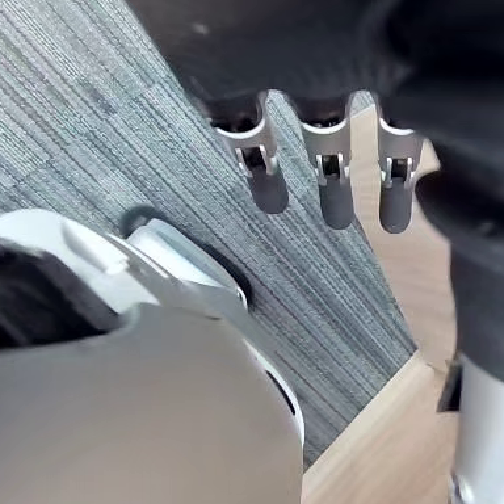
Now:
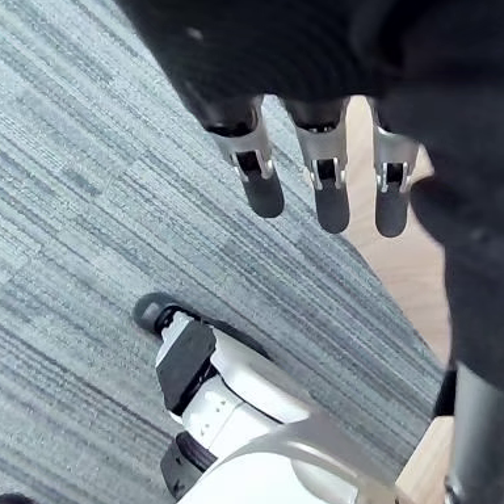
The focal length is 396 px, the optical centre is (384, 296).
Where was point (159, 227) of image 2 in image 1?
[170, 158]
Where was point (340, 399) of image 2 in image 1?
[316, 348]
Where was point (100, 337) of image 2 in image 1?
hidden
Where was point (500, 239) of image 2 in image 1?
on the gripper
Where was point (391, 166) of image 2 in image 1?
on the gripper
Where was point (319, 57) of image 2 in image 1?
on the gripper
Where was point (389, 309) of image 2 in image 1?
[374, 275]
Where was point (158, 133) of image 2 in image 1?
hidden
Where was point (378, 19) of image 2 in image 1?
on the gripper
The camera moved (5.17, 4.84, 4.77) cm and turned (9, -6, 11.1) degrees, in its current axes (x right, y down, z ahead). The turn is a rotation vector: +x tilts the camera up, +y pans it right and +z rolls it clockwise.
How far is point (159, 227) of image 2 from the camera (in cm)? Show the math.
In image 1: (170, 158)
Lens distortion: small
Corrected for the turn = (170, 158) rotated by (-9, 6, -11.1) degrees = (212, 265)
Parallax in x = 212 - 159 = 53 px
Pixels from centre = 212 - 384 = -172 px
Depth = (focal length × move right - pixels from centre × move ahead) / parallax = (396 × 5.17 - (-172) × 4.77) / 53 = (2047.32 - (-820.44)) / 53 = 2867.76 / 53 = 54.1 cm
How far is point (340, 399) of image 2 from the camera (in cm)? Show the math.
In image 1: (316, 348)
Lens distortion: small
Corrected for the turn = (316, 348) rotated by (-9, 6, -11.1) degrees = (374, 420)
Parallax in x = 374 - 340 = 34 px
Pixels from centre = 374 - 384 = -10 px
Depth = (focal length × move right - pixels from centre × move ahead) / parallax = (396 × 5.17 - (-10) × 4.77) / 34 = (2047.32 - (-47.7)) / 34 = 2095.02 / 34 = 61.6 cm
